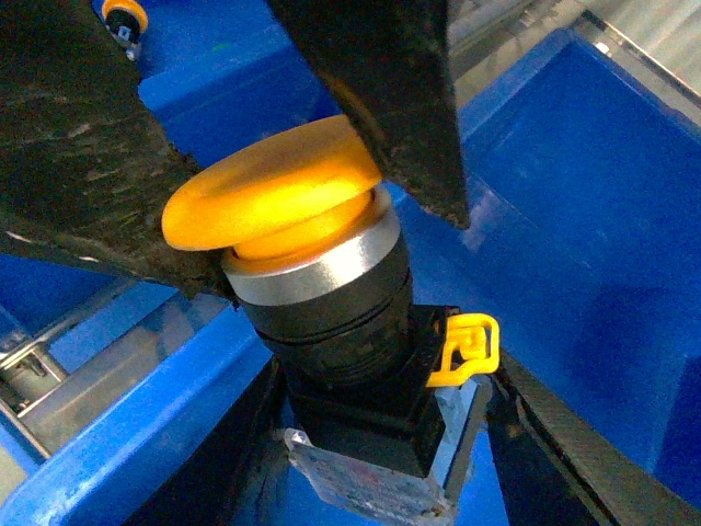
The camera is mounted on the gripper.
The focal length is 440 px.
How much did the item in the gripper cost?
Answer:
The photo can't tell us its price.
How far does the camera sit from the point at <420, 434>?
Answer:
7.1cm
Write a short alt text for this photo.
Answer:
A robotic gripper grasps a black object with an orange top over a blue background.
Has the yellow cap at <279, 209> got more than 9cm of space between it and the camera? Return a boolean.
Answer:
False
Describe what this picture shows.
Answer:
Dark gripper fingers hold a black item with an orange-yellow round top, a silver band and a small yellow loop on its side, above a bright blue container or surface.
